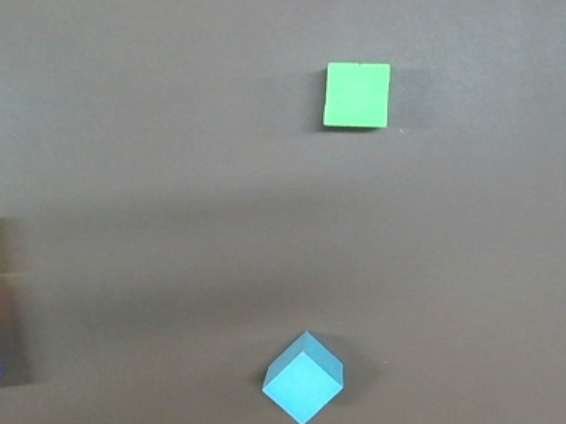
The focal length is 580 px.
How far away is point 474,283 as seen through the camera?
24.12 inches

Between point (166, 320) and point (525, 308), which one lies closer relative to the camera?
point (525, 308)

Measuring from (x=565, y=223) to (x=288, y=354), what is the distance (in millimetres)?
332

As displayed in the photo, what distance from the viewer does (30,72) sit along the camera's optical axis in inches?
24.60

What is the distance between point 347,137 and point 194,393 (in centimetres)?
33.6

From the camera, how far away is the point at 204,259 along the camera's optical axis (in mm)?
639

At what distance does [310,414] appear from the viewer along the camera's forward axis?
59.6 centimetres

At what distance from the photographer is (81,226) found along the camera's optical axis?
646 millimetres

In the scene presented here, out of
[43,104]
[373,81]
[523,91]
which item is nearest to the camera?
[373,81]

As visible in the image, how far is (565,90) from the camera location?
0.571m

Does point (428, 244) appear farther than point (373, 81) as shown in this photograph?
Yes

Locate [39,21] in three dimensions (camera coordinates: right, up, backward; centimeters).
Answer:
(-24.3, 19.2, -61.6)

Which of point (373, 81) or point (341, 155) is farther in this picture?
point (341, 155)

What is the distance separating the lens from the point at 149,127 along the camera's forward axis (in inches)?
24.49

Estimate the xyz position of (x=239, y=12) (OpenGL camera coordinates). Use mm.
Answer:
(-43, 201, -595)

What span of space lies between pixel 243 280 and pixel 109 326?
159mm

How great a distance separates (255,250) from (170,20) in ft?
0.826

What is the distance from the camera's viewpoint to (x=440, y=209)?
1.982 ft

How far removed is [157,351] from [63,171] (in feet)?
0.719

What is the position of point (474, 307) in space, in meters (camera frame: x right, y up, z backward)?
(0.212, -0.106, -0.617)

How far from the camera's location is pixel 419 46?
0.581 metres

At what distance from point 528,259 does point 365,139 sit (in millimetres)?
221

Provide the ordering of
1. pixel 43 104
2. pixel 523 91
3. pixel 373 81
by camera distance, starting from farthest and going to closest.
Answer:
pixel 43 104 → pixel 523 91 → pixel 373 81
